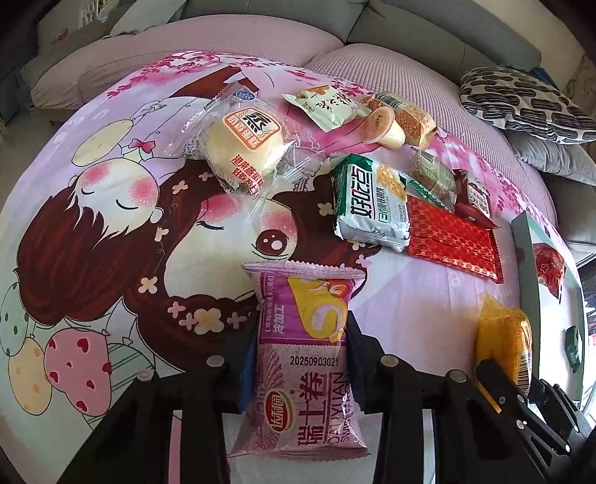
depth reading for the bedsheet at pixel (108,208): 13.2 cm.
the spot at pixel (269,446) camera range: 6.6 cm.
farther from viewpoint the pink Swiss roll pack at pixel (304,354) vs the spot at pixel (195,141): The spot at pixel (195,141).
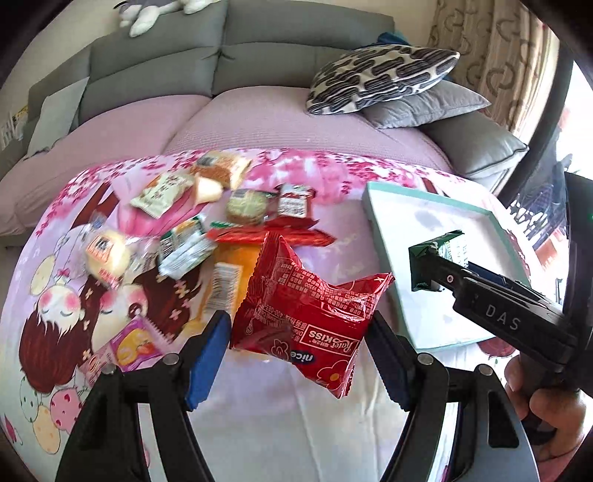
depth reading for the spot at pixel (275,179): 32.5 cm.
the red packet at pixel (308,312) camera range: 9.5 cm.
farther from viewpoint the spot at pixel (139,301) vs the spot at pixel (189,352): The spot at pixel (139,301).
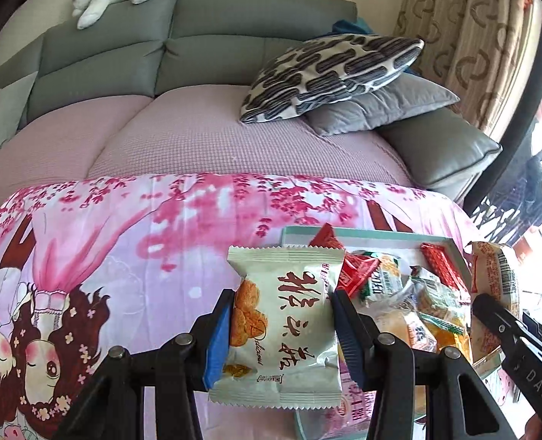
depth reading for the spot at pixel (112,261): 23.2 cm.
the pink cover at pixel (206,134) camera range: 43.4 cm.
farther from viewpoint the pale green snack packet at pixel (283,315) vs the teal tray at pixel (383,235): The teal tray.
